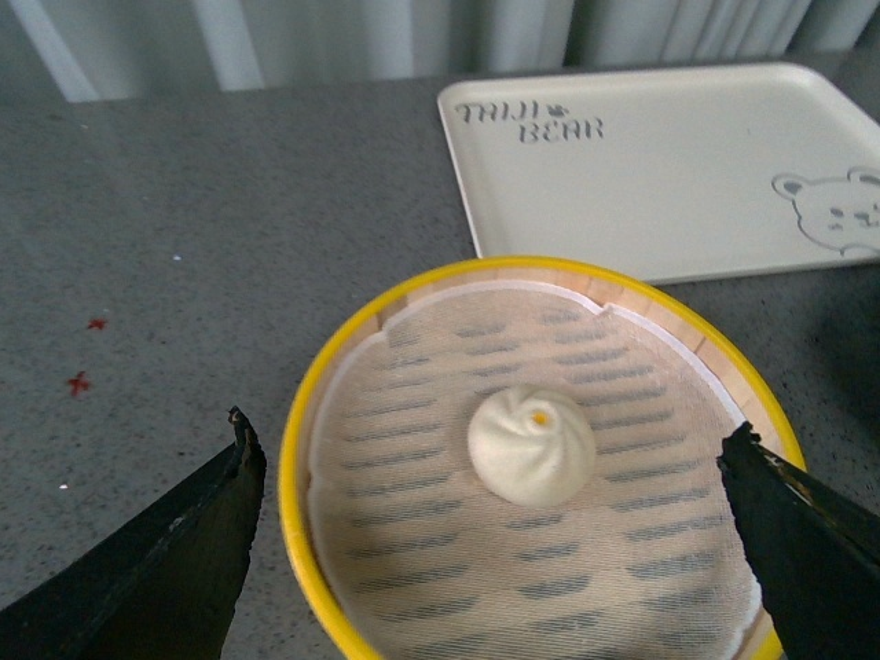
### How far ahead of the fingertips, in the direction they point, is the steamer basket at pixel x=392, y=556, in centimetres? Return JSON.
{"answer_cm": 7.6}

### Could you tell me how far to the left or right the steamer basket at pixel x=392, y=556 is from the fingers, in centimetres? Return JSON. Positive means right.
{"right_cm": -2.8}

